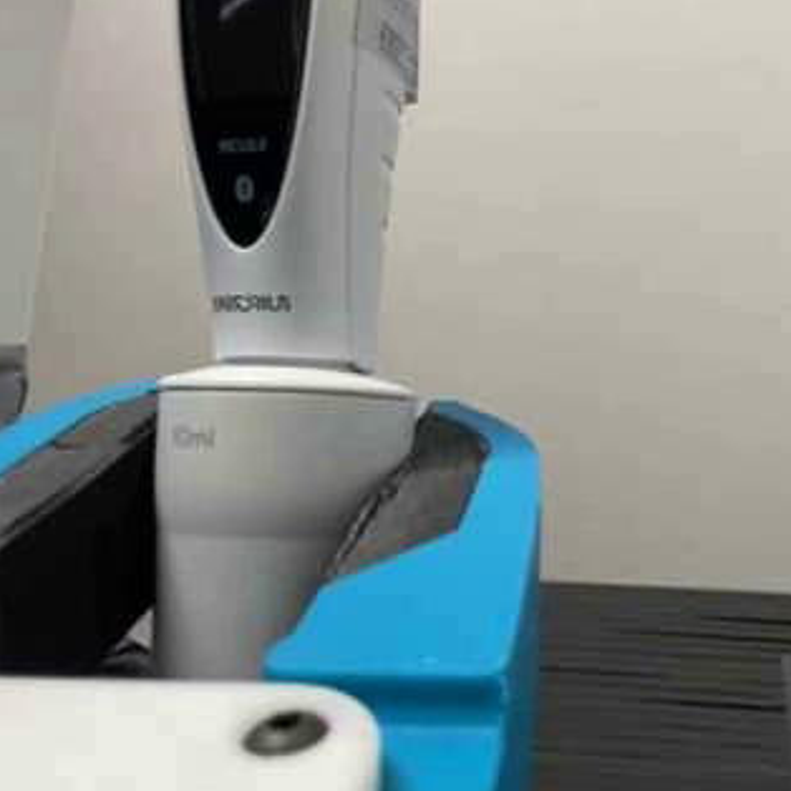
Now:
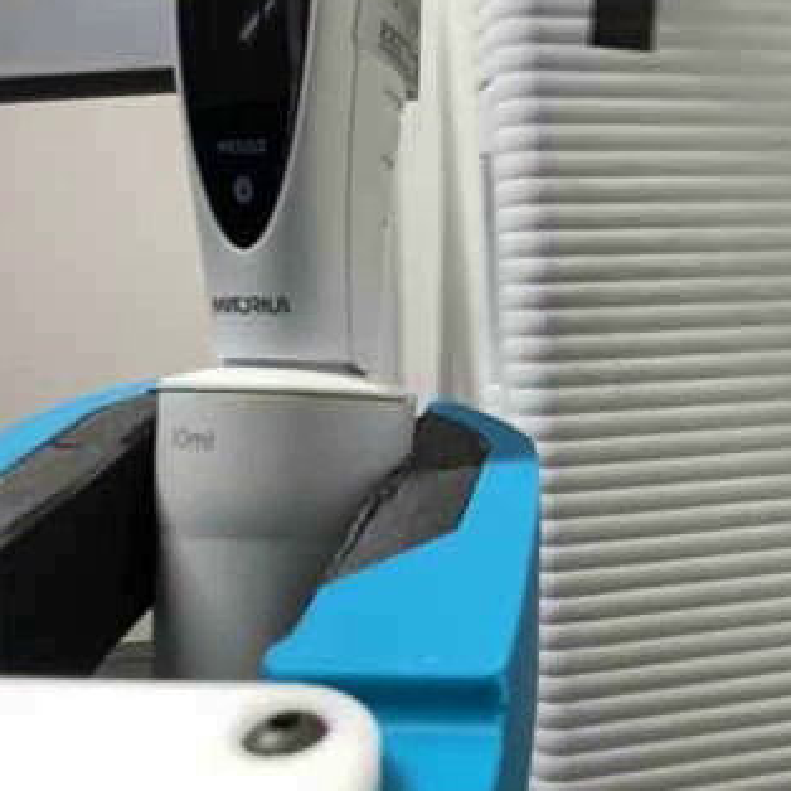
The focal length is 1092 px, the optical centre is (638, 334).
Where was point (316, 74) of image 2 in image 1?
moved
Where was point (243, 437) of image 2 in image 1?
moved
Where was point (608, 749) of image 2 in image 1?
out of view
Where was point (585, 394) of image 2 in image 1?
out of view
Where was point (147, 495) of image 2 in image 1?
on the gripper
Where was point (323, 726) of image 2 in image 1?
on the gripper
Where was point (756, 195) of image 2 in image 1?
out of view
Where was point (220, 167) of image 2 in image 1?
on the gripper
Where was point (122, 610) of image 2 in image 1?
on the gripper
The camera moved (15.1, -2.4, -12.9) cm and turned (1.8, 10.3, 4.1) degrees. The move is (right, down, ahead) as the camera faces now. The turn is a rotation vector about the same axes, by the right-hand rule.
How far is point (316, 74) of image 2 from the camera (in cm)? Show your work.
Same point in image 1: it moved, so can't triangulate
Estimated depth ~ 11.7 cm
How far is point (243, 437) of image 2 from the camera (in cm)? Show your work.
Same point in image 1: it moved, so can't triangulate
Estimated depth ~ 11.1 cm
